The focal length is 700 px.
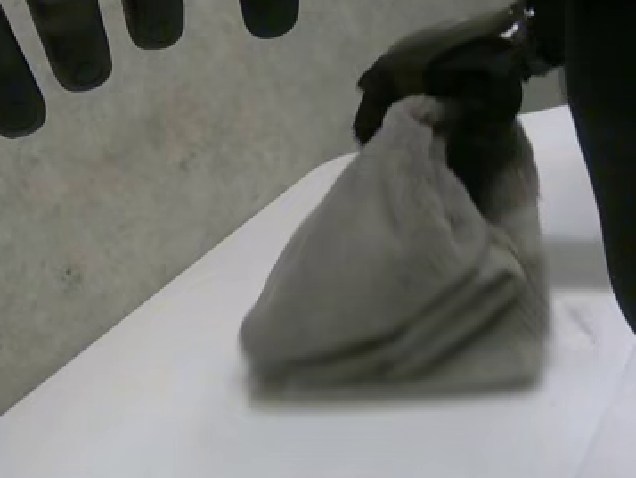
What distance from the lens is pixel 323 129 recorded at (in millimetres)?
1043

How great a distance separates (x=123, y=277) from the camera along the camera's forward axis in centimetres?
77.0

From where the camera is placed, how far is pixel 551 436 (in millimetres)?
342

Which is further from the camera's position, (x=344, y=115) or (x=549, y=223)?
(x=344, y=115)

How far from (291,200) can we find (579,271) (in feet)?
1.628

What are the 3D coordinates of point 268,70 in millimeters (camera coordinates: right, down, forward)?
(-69, -229, 964)

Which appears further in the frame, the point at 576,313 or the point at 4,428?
the point at 4,428

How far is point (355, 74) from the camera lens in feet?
3.628

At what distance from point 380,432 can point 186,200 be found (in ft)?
1.685

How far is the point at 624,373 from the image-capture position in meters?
0.363

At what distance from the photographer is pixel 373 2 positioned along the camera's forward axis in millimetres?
1154

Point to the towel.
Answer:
[405, 284]

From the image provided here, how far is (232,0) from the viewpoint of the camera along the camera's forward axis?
92.4 cm

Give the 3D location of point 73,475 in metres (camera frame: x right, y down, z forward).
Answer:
(-0.174, 0.169, 0.483)

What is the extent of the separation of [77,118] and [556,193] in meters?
0.488

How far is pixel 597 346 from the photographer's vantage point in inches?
15.37

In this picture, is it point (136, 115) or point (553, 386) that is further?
point (136, 115)

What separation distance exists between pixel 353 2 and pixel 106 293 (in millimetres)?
633
